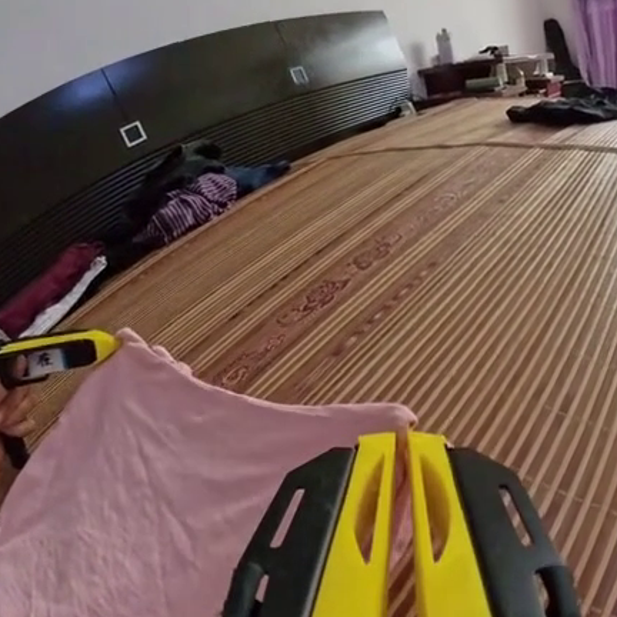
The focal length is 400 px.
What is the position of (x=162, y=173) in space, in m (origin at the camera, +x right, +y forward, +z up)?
(-0.538, 1.427, 0.493)

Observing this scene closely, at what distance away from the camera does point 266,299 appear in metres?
0.679

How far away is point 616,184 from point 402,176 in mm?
524

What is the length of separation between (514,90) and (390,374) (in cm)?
278.5

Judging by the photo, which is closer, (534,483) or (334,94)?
(534,483)

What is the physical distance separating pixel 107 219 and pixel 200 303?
111.9 cm

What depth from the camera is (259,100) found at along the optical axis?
197.0 cm

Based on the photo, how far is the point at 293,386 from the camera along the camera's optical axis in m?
0.456

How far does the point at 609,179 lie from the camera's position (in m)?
0.650

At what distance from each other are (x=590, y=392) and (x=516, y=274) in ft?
0.742

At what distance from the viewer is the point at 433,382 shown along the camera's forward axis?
37.9 cm

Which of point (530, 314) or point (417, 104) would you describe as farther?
point (417, 104)

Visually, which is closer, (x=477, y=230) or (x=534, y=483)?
(x=534, y=483)

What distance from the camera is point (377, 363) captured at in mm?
433

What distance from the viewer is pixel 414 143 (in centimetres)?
131.4

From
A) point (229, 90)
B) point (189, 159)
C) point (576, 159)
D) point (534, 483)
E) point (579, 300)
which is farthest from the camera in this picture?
point (229, 90)

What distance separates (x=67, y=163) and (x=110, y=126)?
234 mm

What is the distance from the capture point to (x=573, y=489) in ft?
0.753

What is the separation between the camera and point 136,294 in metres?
0.971

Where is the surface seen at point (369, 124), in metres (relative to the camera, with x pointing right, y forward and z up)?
(0.331, 2.414, 1.151)

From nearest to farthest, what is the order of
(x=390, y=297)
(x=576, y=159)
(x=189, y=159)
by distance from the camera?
(x=390, y=297) < (x=576, y=159) < (x=189, y=159)

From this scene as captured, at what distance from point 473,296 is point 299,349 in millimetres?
229

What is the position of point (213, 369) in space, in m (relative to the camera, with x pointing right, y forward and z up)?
(-0.132, 0.552, -0.079)
